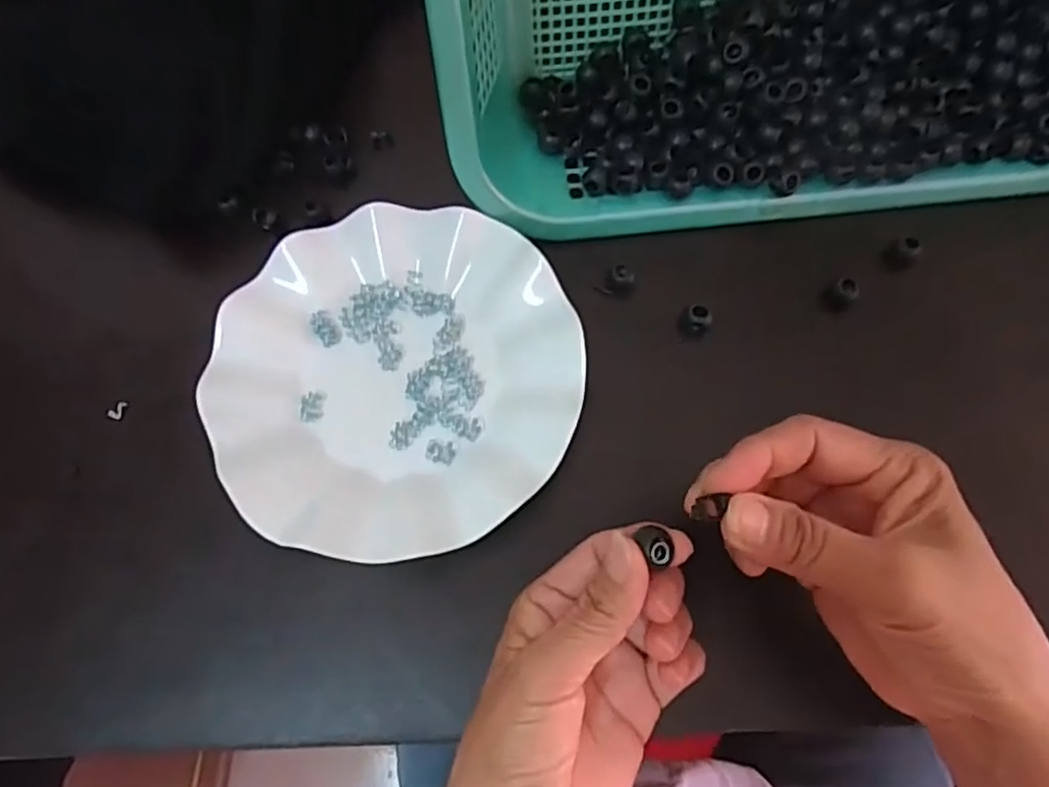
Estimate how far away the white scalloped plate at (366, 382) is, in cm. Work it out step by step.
Endpoints: (195, 389), (584, 389)
True span ≈ 19.8 cm
Span in pixels = 584 - 195 = 389 px
Focal length ≈ 660 px
Depth = focal length * true span / span in pixels = 660 * 19.8 / 389 = 33.6 cm
